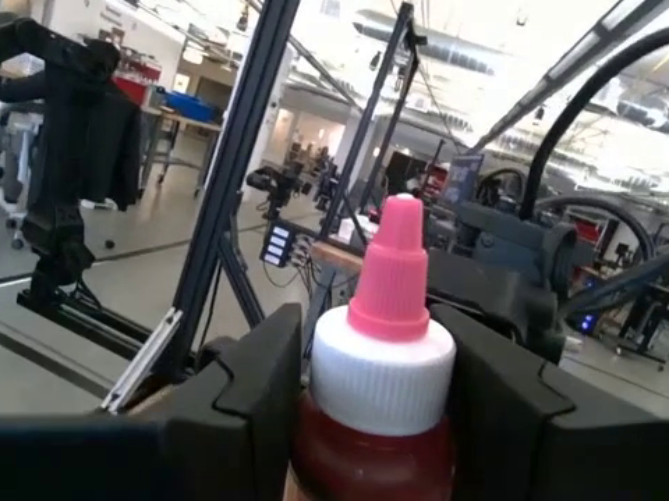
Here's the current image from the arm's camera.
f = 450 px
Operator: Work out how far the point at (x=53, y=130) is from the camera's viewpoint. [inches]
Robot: Approx. 24.2 inches
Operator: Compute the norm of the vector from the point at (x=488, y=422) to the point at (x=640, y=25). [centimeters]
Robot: Approx. 280.5 centimeters
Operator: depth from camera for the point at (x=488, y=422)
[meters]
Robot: Approx. 0.075 meters
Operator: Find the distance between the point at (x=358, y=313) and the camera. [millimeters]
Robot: Approx. 85 millimeters
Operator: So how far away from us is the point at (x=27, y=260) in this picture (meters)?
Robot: Approx. 2.688 meters
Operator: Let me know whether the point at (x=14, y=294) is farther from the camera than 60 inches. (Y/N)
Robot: Y
